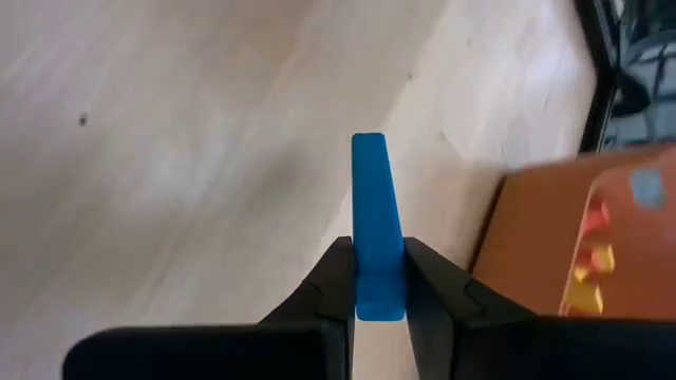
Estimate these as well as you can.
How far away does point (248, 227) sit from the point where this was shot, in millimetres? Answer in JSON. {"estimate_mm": 162}
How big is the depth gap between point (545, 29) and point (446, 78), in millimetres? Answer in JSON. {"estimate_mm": 114}
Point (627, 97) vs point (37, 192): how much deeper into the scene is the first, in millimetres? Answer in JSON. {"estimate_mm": 380}
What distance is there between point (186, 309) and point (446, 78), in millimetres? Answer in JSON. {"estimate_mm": 229}
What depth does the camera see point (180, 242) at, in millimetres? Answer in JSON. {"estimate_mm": 143}
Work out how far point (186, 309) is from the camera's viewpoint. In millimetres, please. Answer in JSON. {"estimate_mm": 146}
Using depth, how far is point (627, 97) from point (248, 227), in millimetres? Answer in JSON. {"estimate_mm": 589}
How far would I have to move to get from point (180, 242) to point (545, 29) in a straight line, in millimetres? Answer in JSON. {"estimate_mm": 421}
